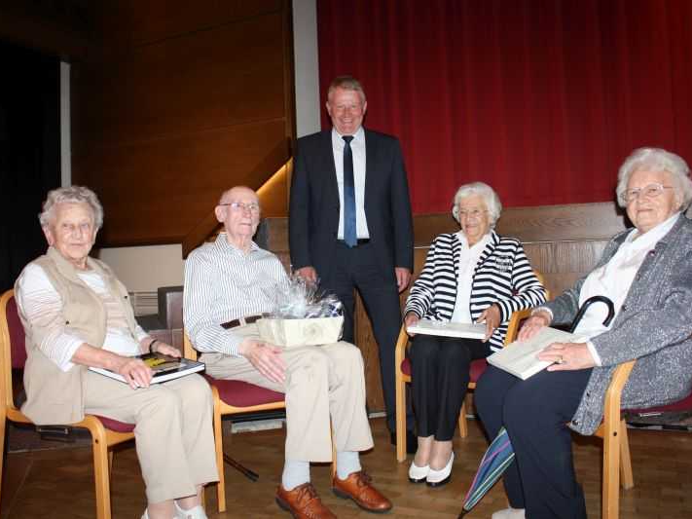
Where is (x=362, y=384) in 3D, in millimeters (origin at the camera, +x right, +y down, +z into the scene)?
(61, 460, 2218)

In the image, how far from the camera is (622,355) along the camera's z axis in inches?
68.6

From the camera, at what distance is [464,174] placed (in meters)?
5.45

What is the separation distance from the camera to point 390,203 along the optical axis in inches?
119

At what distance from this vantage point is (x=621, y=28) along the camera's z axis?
15.8 feet

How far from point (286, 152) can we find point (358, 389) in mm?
2919

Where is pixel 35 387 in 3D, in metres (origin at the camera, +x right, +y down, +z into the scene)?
(-0.99, 0.41, 1.90)

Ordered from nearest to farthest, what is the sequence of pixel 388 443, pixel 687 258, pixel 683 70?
pixel 687 258 → pixel 388 443 → pixel 683 70

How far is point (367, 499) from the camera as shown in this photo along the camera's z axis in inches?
85.4

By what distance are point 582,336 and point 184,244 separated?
10.2ft

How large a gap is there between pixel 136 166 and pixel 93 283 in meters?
4.72

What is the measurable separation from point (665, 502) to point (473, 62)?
4.08 meters

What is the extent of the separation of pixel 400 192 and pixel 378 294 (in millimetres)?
538

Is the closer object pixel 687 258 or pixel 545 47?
pixel 687 258

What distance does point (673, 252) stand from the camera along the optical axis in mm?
1814

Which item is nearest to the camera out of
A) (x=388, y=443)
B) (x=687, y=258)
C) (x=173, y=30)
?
(x=687, y=258)

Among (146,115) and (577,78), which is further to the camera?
(146,115)

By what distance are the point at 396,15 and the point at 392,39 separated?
226 mm

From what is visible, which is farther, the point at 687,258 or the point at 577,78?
the point at 577,78

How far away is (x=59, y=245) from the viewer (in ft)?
6.72

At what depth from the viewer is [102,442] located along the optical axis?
1.81m

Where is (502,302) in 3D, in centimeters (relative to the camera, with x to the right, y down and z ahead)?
(66, 18, 253)

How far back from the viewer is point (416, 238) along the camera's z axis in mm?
3520
